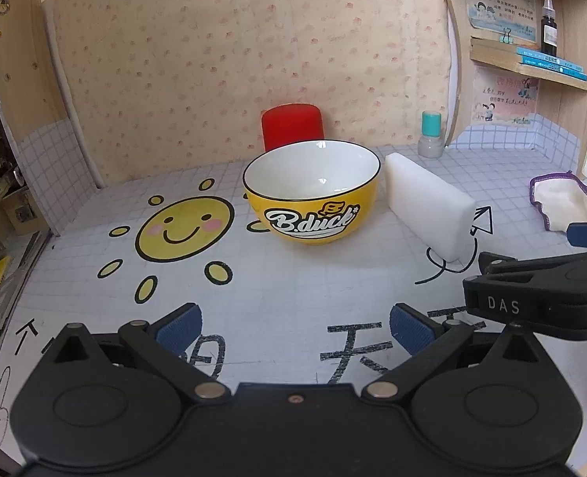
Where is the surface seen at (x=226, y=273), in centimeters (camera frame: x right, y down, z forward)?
(-5.7, 3.0, 24.6)

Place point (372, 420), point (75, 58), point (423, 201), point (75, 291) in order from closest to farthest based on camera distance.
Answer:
point (372, 420)
point (423, 201)
point (75, 291)
point (75, 58)

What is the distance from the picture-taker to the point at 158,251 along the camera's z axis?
0.28m

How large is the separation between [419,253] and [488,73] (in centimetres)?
31.4

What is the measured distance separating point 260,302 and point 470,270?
17.3 centimetres

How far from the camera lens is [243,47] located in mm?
320

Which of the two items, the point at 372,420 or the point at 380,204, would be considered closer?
the point at 372,420

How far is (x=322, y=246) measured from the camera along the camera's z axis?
0.26m

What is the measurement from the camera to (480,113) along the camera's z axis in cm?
34.6

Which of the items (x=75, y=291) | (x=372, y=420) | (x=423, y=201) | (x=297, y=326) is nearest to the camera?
(x=372, y=420)

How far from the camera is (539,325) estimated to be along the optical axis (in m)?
0.08

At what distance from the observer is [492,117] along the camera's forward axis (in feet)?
1.14

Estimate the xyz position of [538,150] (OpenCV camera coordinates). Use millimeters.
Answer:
(426, -151, 357)

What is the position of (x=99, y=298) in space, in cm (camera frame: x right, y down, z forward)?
(-18.8, 5.9, 23.5)

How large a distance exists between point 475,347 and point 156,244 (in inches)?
11.77

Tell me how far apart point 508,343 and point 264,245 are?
22.4 centimetres

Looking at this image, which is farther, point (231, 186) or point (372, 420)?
point (231, 186)

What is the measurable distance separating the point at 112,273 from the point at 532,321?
0.33 meters

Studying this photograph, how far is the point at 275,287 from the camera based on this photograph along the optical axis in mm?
228

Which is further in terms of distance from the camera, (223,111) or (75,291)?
(223,111)

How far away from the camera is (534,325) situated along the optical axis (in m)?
0.08

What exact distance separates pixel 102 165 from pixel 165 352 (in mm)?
485

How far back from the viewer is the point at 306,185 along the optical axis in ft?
0.92
